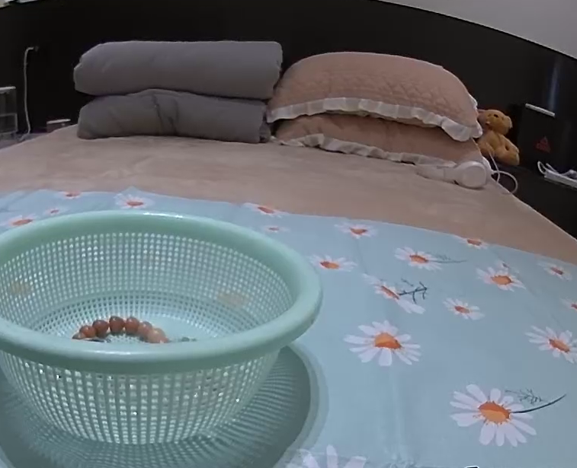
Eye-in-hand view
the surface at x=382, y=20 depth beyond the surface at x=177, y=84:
0.30 meters.
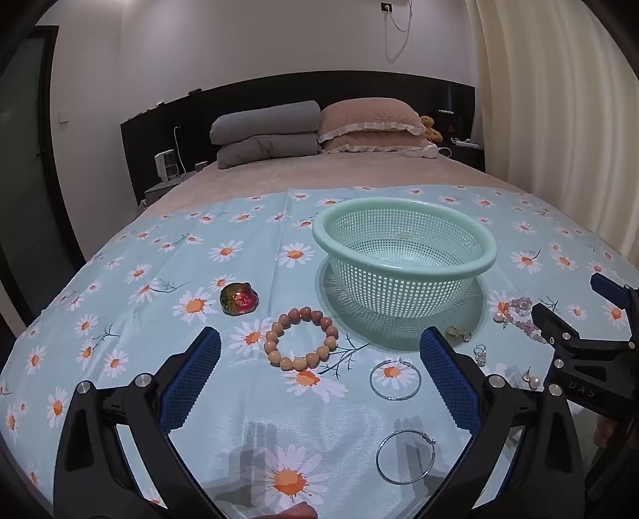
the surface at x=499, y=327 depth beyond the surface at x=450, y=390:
0.14 meters.
